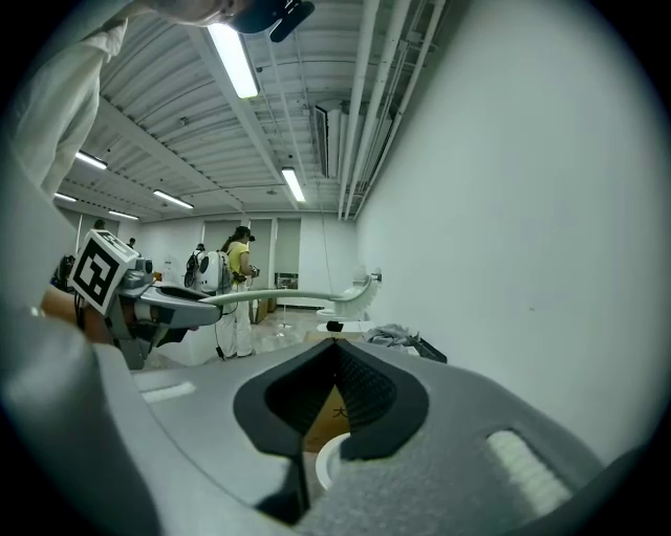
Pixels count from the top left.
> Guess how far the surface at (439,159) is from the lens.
Roughly 71.1 cm from the viewpoint.
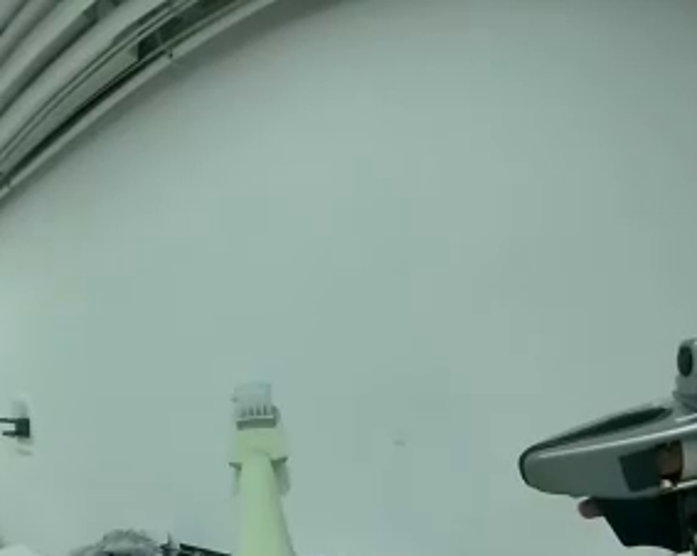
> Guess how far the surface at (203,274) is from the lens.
Roughly 104.6 cm from the viewpoint.
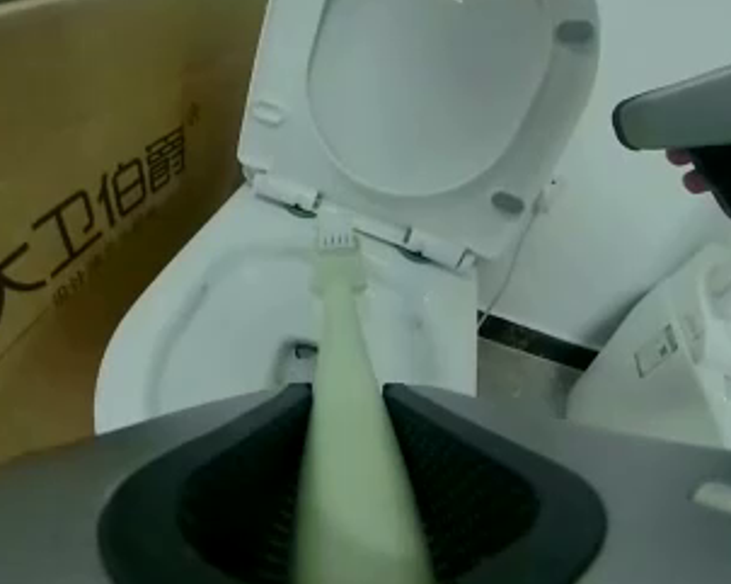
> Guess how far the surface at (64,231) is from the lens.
Roughly 30.1 cm from the viewpoint.
